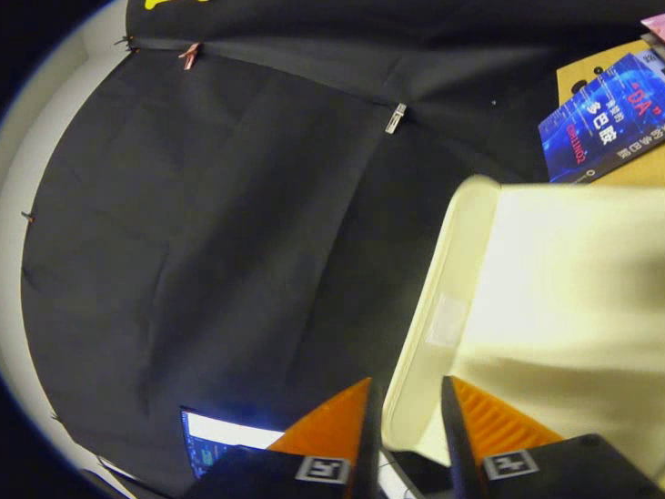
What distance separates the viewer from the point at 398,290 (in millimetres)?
724

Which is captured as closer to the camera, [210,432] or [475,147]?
[210,432]

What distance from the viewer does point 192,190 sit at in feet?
2.153

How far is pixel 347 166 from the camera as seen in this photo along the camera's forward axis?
723 millimetres

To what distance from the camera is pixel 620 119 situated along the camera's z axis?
0.215 m

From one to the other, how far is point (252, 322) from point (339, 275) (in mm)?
245

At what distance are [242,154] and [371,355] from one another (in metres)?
0.650

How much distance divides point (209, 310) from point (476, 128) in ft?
2.908

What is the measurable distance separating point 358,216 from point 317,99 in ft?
1.270

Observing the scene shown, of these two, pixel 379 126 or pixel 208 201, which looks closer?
pixel 208 201

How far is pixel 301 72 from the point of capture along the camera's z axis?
701 mm

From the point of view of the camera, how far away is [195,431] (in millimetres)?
561

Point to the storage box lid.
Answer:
(603, 302)

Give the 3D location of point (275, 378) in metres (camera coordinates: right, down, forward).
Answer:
(-0.157, 0.350, 0.659)

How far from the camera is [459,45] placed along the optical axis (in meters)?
0.515

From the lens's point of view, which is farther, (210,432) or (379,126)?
(379,126)

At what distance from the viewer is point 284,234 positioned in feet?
2.262

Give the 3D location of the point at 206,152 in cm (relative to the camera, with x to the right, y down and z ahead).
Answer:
(-32.7, -26.9, 66.5)
